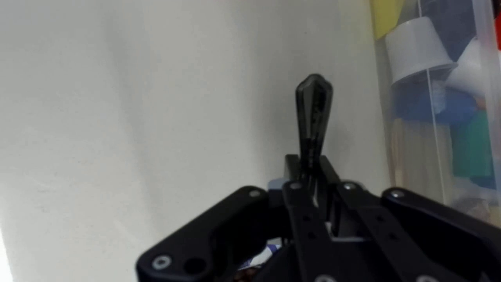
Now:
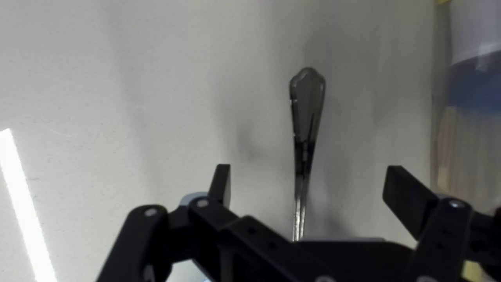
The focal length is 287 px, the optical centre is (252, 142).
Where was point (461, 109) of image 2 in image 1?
[406, 120]
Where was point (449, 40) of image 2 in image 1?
[388, 64]
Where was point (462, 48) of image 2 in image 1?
[399, 70]
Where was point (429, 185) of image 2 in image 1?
[389, 186]
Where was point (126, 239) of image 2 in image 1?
on the gripper
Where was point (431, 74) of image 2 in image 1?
[379, 93]
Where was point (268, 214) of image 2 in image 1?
hidden
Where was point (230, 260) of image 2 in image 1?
on the gripper
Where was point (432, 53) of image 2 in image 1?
[378, 76]
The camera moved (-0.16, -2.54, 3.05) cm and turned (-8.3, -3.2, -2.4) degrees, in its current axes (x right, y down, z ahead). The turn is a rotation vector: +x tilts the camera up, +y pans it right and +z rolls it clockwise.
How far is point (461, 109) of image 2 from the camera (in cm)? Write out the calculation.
Match in image 1: (406, 120)
Lens distortion: small
Corrected for the turn = (406, 120) rotated by (8.3, 3.2, 2.4) degrees = (433, 83)
Disparity in x = 433 - 461 = -28 px
Pixels from centre = 433 - 252 = 181 px
Depth = (focal length * move right - pixels from centre * move ahead) / disparity = (287 * (-0.16) - 181 * 3.05) / (-28) = (-45.92 - 552.05) / (-28) = -597.97 / (-28) = 21.4 cm
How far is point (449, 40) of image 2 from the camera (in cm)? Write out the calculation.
Match in image 1: (388, 64)
Lens distortion: small
Corrected for the turn = (388, 64) rotated by (8.3, 3.2, 2.4) degrees = (420, 21)
Disparity in x = 420 - 449 = -29 px
Pixels from centre = 420 - 252 = 168 px
Depth = (focal length * move right - pixels from centre * move ahead) / disparity = (287 * (-0.16) - 168 * 3.05) / (-29) = (-45.92 - 512.4) / (-29) = -558.32 / (-29) = 19.3 cm
